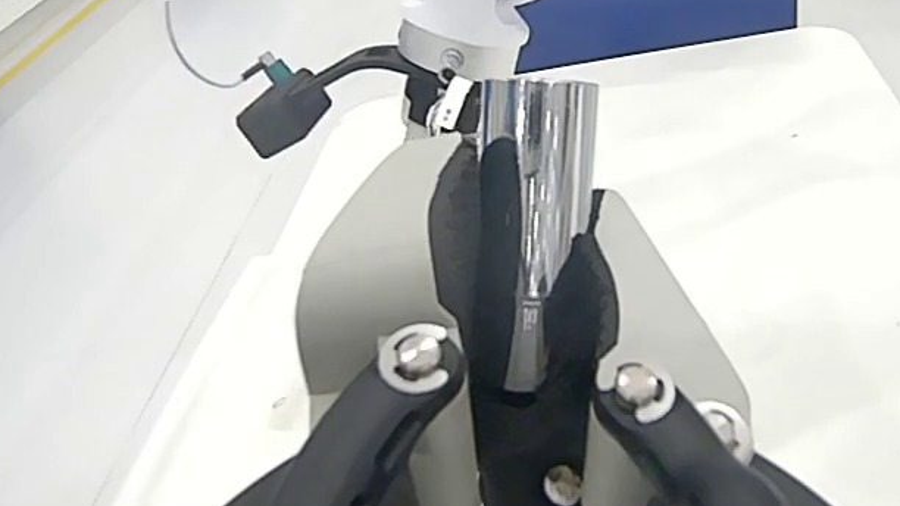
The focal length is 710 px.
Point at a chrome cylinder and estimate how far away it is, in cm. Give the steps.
Location: (534, 124)
Edge pixels: (522, 392), (540, 79)
Size in the image = √((540 - 522)² + (392 - 79)²) = 314 px
Real size ≈ 5.1 cm
Depth = focal length · real size / size in the image = 710 · 5.1 / 314 = 11.5 cm
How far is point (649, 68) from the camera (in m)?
0.785
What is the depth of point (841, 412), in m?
0.416
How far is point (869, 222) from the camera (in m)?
0.533
